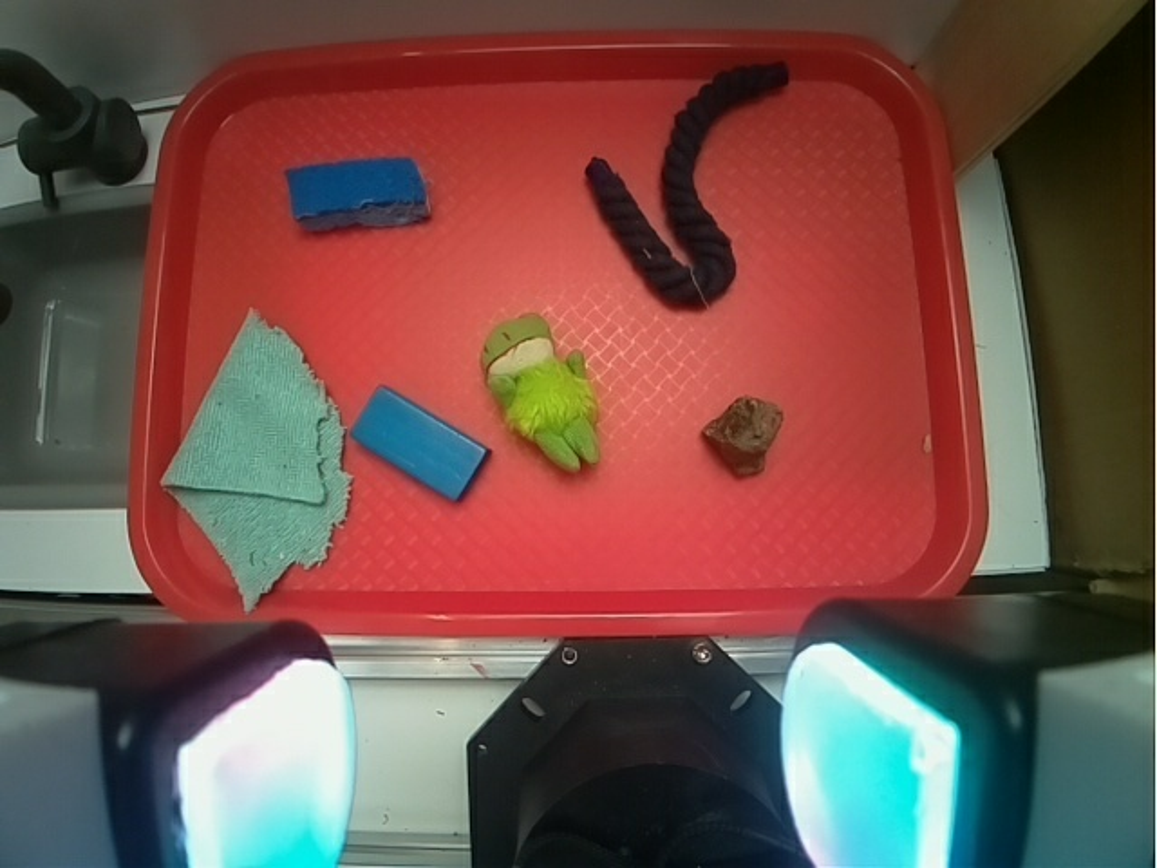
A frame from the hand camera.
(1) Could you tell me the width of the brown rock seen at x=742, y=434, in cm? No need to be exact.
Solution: Around 4 centimetres across.
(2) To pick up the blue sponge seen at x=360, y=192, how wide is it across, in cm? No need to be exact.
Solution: Around 4 centimetres across.
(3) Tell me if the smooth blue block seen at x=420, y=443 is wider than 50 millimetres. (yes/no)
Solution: no
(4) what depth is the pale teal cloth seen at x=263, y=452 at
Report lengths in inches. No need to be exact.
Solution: Roughly 12 inches.
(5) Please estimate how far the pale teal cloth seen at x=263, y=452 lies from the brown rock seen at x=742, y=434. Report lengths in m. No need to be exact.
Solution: Roughly 0.25 metres in a straight line.
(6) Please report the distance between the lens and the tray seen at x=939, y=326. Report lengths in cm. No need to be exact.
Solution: About 31 centimetres from the camera.
